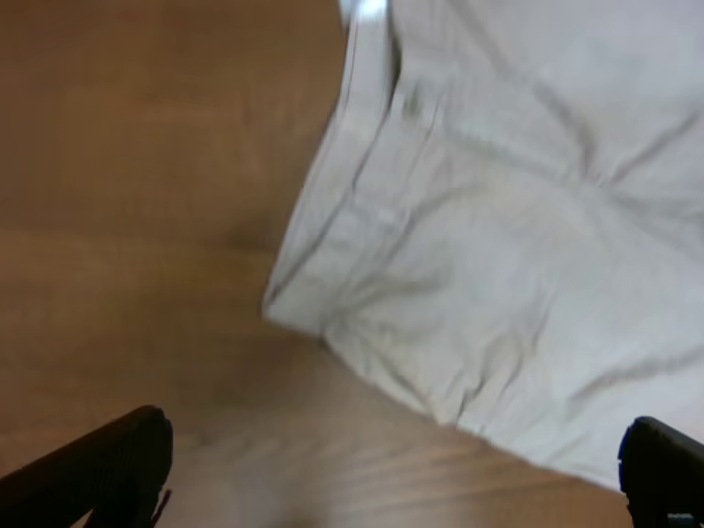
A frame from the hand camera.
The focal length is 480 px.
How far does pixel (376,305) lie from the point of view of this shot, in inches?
16.9
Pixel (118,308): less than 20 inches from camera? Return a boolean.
true
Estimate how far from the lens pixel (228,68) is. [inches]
16.5
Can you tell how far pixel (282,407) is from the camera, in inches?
16.8
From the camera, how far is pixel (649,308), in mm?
443
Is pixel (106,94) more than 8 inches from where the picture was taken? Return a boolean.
true
